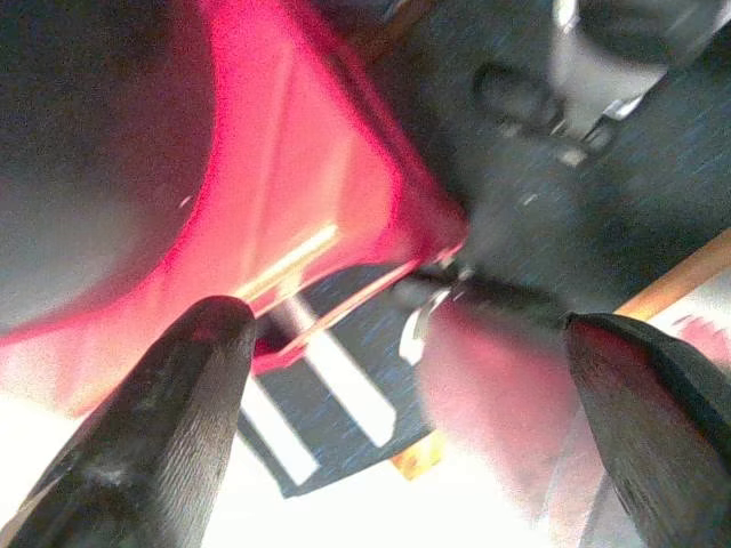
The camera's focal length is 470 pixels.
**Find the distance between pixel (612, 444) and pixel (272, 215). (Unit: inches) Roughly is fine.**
They're about 7 inches apart.

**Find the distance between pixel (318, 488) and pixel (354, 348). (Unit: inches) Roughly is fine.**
They're about 10 inches apart.

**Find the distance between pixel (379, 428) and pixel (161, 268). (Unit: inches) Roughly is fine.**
They're about 21 inches apart.

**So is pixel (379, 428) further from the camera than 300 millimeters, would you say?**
Yes

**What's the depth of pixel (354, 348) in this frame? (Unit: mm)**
It's about 669 millimeters away.

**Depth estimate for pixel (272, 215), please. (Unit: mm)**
225 millimeters or so.

